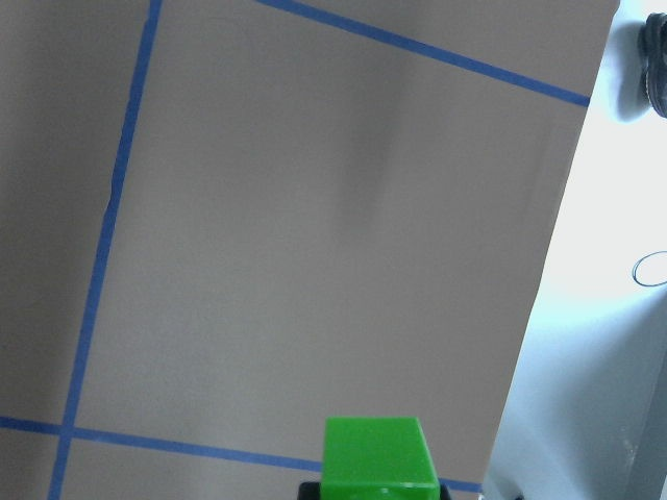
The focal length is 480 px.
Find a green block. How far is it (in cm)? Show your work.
Position in the image: (376, 457)
Endpoints: (323, 458), (430, 458)
Size in pixels = 430 − 323 = 107 px
Physical size ≈ 3.1 cm
Distance from the camera = focal length × physical size / size in pixels = 480 × 3.1 / 107 = 13.9 cm
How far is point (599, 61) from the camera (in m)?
0.458
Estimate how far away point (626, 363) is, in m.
1.428
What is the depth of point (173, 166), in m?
0.406
